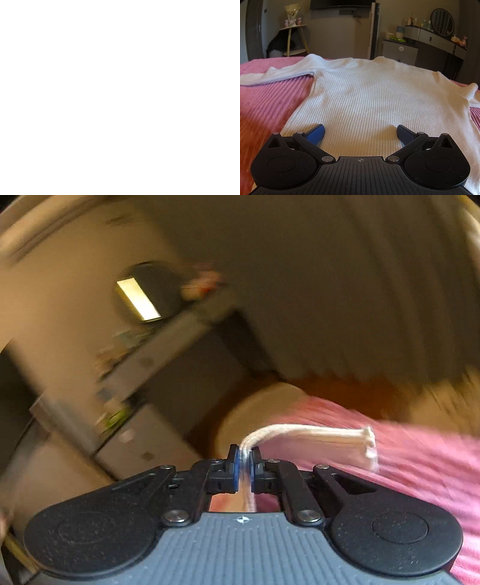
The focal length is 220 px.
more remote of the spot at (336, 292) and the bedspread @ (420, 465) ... the spot at (336, 292)
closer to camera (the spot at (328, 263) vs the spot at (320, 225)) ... the spot at (320, 225)
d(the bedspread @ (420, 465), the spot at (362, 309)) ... 70.5 cm
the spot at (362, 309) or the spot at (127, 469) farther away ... the spot at (127, 469)
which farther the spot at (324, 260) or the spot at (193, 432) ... the spot at (193, 432)
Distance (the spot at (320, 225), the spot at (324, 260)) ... 13.5 cm
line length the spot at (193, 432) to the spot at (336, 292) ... 125.3 cm
